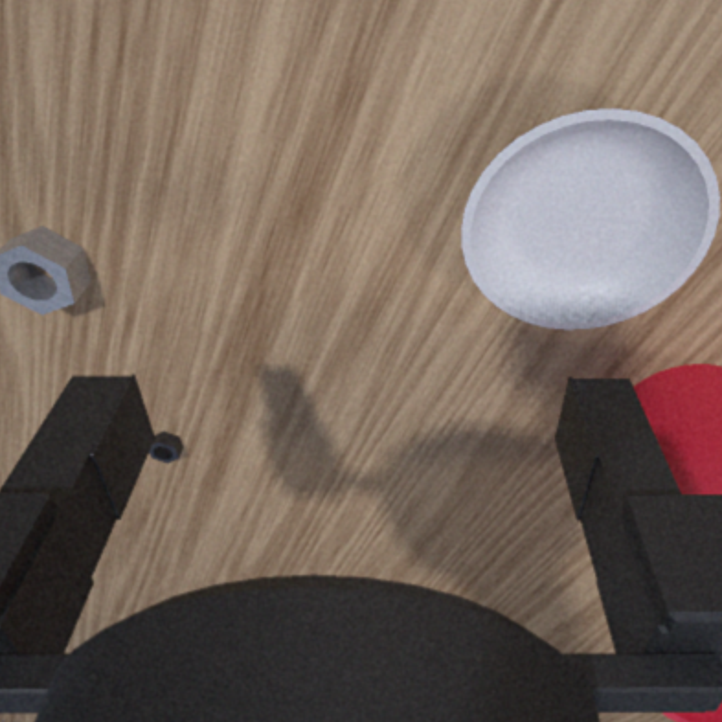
How far would I have to move to get from the nut at x=35, y=282 to the spot at pixel x=631, y=357 in a straight line? I need it in metres. Format: JSON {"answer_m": 0.224}
Which is more close to camera, the nut at x=35, y=282 or the bowl at x=590, y=219? Format: JSON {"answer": "bowl"}
Tell me the distance between the camera and the spot at pixel x=482, y=85. I need it in metres. Format: JSON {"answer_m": 0.171}
depth from camera for the spot at pixel x=691, y=107
I need it in metres. Format: JSON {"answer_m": 0.168}
What is the distance between the camera and the spot at pixel x=337, y=416? I need it in metres. Format: JSON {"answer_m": 0.271}
